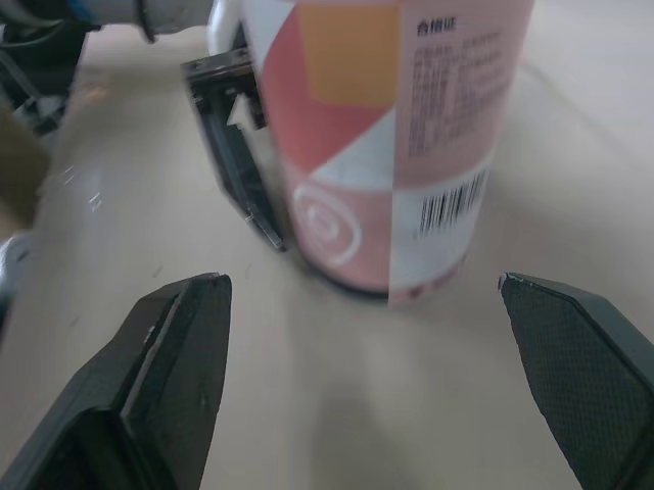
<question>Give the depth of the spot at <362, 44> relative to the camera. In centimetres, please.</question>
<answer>about 8 centimetres</answer>
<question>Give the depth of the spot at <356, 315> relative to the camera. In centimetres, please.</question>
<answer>about 13 centimetres</answer>
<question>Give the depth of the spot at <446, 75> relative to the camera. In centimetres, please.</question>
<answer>about 8 centimetres</answer>
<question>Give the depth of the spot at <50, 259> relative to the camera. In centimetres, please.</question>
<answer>about 16 centimetres</answer>
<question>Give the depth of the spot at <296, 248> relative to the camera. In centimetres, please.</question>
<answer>about 15 centimetres</answer>
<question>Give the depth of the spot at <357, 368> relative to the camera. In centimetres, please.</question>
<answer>about 12 centimetres</answer>
